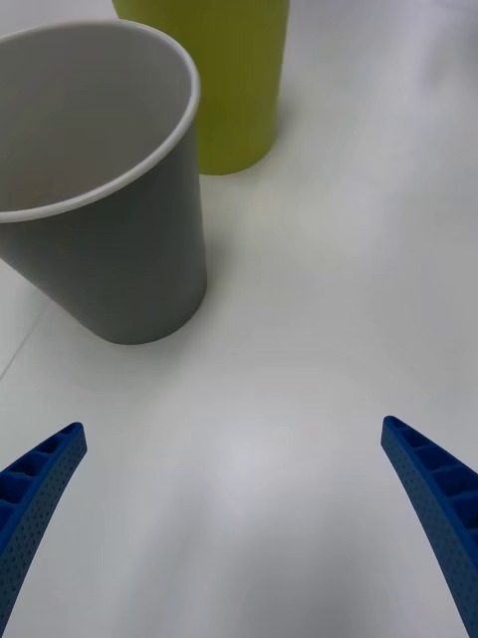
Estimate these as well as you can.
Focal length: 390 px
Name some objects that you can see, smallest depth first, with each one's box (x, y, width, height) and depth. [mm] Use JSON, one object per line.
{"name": "gray paper cup", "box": [0, 20, 206, 324], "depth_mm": 221}
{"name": "yellow-green cup", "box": [114, 0, 176, 174], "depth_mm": 388}

